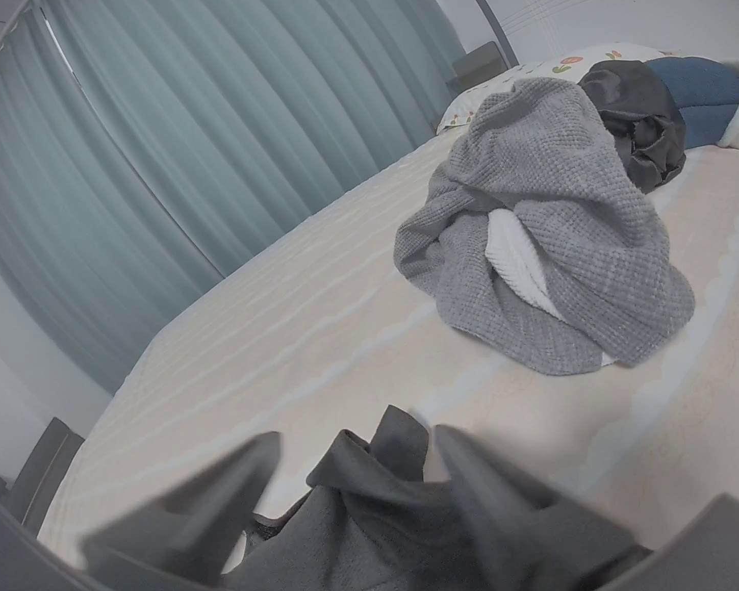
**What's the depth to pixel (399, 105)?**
1110 millimeters or so.

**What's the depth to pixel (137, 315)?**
1289 millimeters or so.

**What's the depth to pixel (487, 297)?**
140 millimeters or so.

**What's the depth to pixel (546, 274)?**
121 millimeters or so.

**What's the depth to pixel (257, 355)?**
303 millimeters or so.

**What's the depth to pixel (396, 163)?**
848 millimeters or so.

